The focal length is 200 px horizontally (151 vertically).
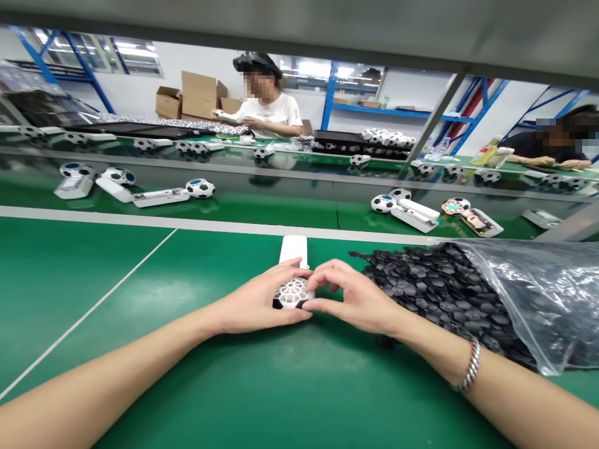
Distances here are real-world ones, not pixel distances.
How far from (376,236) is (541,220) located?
554 millimetres

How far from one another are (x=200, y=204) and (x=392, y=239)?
0.492 meters

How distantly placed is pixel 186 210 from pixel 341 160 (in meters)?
0.927

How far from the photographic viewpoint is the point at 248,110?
1297 millimetres

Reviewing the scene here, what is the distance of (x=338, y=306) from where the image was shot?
214 mm

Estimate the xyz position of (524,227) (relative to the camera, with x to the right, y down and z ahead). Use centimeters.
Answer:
(70.6, 1.4, 57.2)

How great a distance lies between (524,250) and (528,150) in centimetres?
174.4

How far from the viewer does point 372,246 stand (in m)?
0.396

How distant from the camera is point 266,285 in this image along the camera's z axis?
0.743 feet

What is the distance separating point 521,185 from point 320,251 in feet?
6.260

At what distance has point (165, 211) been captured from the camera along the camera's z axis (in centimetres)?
50.8

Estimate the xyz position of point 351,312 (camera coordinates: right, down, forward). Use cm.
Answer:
(5.6, 12.3, 20.3)

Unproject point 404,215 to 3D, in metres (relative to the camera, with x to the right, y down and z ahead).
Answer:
(0.265, -0.030, 0.480)

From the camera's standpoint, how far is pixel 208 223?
42.3 cm

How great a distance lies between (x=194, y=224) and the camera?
41.8 centimetres

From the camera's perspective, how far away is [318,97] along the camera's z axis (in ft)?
9.486

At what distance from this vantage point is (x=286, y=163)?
1540 mm
